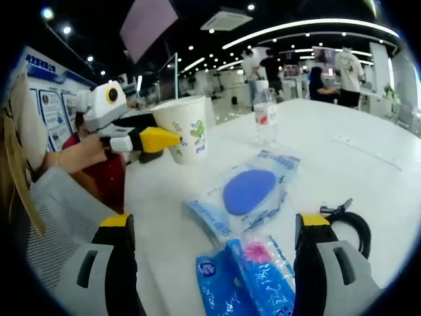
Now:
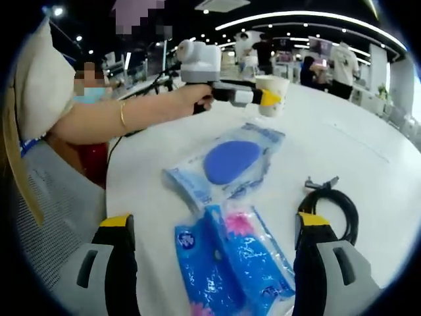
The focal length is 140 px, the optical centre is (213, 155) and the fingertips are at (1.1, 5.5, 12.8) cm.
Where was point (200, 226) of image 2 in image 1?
[221, 257]
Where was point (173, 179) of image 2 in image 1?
[194, 212]
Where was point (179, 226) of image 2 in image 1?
[200, 257]
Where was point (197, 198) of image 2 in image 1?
[218, 230]
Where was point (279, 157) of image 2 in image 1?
[295, 184]
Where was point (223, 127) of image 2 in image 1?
[240, 155]
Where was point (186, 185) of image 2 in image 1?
[206, 218]
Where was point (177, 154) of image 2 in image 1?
[195, 186]
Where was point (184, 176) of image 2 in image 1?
[204, 209]
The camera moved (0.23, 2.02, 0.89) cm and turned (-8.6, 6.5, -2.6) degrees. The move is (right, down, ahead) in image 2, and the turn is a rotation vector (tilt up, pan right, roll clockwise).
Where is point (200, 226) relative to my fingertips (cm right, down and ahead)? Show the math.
Same point in image 1: (221, 257)
Lens distortion: too large to triangulate
Depth by eye: about 13.5 cm
Right of the camera: about -1.3 cm
Down from the camera: about 7.6 cm
From the fingertips = (right, down, depth) - fingertips = (-1.3, 7.6, 13.5) - (1.1, 5.5, 12.8) = (-2.4, 2.1, 0.7) cm
Would the fingertips close on that exact spot? no
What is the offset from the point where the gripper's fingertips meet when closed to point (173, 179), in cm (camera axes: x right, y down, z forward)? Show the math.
Same point in image 1: (194, 212)
Lens distortion: small
Without the rotation = (194, 212) rotated by (8.6, -6.5, 2.6) degrees = (177, 188)
Parallax in y = 188 - 179 = 9 px, too small to triangulate
Depth by eye: about 19.9 cm
Right of the camera: about -5.8 cm
Down from the camera: about 3.6 cm
From the fingertips = (right, down, depth) - fingertips = (-5.8, 3.6, 19.9) - (1.1, 5.5, 12.8) = (-6.9, -1.9, 7.1) cm
Would the fingertips close on that exact spot? no
